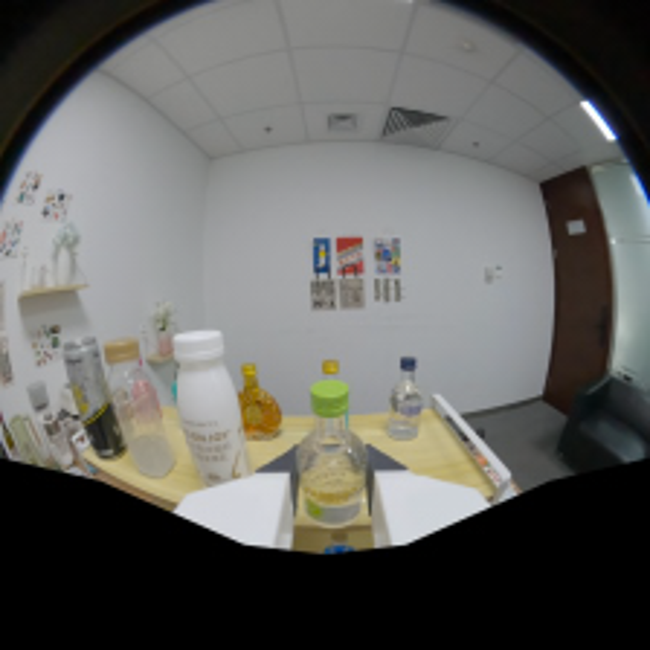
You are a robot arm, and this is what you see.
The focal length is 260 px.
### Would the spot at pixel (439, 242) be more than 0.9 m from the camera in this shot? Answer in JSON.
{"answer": true}

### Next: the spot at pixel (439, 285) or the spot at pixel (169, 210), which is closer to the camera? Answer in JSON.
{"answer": "spot at pixel (169, 210)"}

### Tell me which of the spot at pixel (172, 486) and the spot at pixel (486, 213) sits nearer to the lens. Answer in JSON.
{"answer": "spot at pixel (172, 486)"}

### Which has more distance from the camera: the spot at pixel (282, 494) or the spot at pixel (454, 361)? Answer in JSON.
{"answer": "spot at pixel (454, 361)"}

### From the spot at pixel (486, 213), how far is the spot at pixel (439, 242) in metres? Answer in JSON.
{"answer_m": 0.64}

